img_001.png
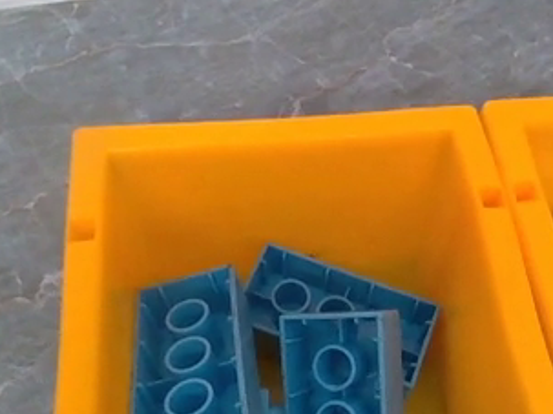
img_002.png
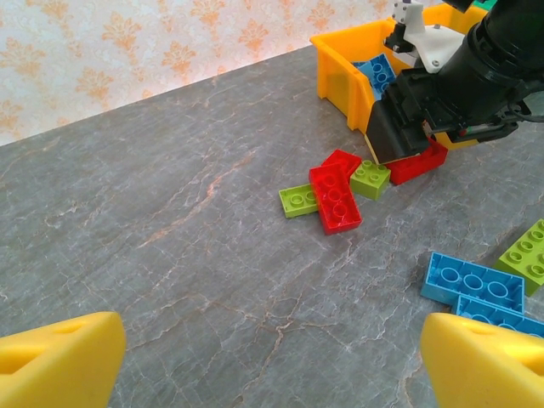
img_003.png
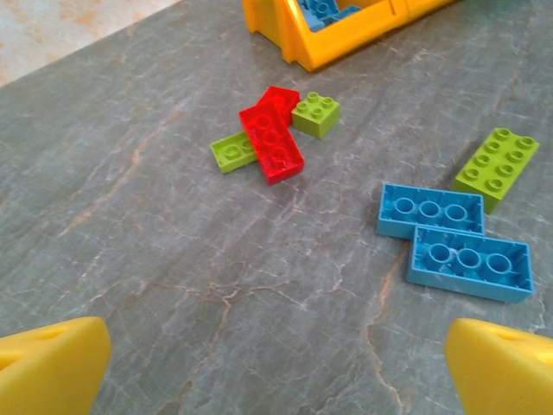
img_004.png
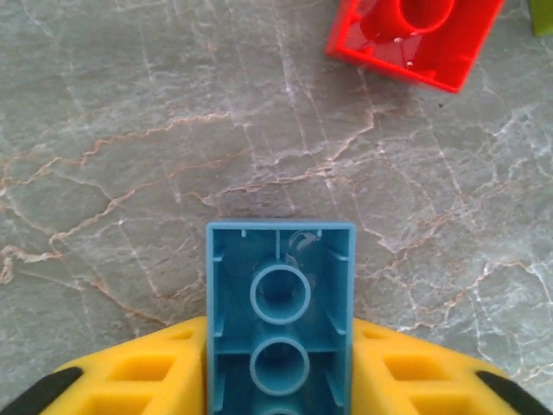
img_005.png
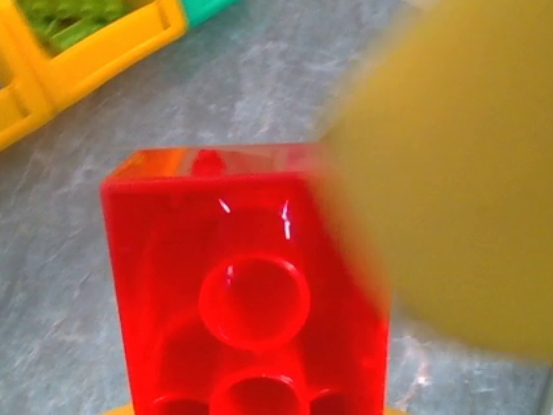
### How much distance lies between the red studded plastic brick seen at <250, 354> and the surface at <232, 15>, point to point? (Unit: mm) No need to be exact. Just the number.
428

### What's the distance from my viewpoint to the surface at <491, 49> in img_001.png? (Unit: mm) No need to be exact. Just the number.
339

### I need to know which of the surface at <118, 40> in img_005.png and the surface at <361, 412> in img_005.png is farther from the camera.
surface at <118, 40> in img_005.png

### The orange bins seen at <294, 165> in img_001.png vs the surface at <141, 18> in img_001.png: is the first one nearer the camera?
yes

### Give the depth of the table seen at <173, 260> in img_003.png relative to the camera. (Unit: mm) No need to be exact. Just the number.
260

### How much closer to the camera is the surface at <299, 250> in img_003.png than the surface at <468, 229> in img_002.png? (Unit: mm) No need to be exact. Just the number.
59

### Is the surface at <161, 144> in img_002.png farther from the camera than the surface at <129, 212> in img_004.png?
yes

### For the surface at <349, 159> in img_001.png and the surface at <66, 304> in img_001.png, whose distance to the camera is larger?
surface at <349, 159> in img_001.png

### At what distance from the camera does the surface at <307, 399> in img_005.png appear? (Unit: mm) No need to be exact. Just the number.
60

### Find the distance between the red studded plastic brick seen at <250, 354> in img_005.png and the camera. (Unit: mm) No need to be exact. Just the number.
59

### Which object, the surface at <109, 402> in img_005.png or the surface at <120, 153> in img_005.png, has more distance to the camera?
surface at <120, 153> in img_005.png

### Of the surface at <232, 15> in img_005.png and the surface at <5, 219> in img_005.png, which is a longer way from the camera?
surface at <232, 15> in img_005.png

